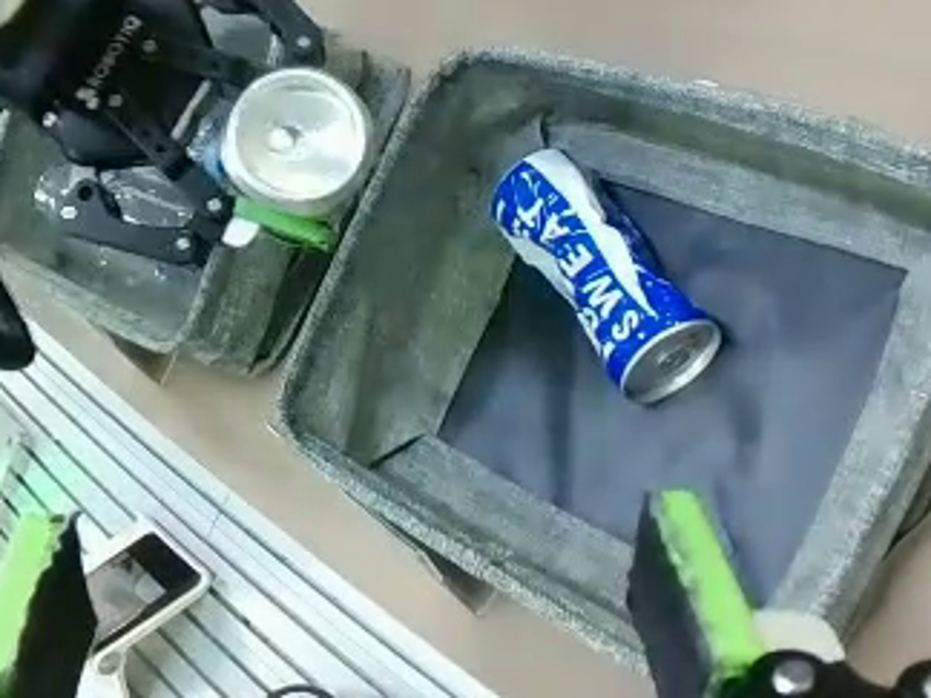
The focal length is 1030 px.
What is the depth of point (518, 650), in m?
0.48
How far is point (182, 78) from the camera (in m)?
0.41
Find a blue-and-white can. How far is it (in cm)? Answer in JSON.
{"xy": [656, 337], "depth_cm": 42.8}
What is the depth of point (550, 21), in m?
0.60
